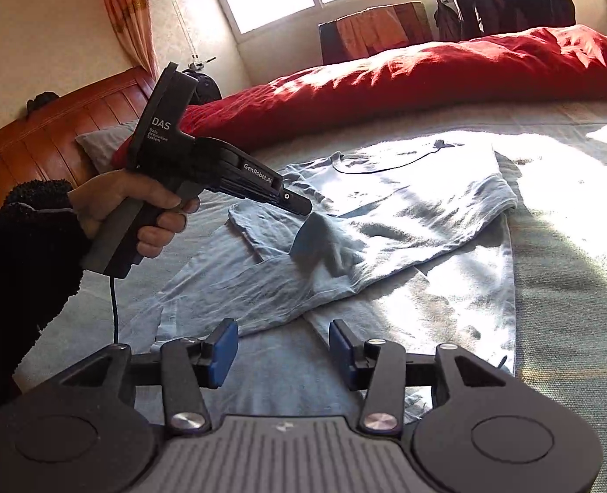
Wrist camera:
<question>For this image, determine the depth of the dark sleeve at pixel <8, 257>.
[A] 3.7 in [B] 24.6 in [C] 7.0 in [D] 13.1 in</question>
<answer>[C] 7.0 in</answer>
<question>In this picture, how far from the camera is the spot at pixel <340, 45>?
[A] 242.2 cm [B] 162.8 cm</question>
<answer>[B] 162.8 cm</answer>
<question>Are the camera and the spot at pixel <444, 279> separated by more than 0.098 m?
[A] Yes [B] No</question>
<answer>[A] Yes</answer>
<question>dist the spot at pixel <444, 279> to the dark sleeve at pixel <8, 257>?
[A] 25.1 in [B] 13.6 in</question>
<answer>[B] 13.6 in</answer>
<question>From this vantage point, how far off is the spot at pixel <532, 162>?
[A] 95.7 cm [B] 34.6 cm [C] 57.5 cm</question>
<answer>[B] 34.6 cm</answer>
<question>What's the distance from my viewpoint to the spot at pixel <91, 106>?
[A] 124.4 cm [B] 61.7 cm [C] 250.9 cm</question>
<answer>[A] 124.4 cm</answer>
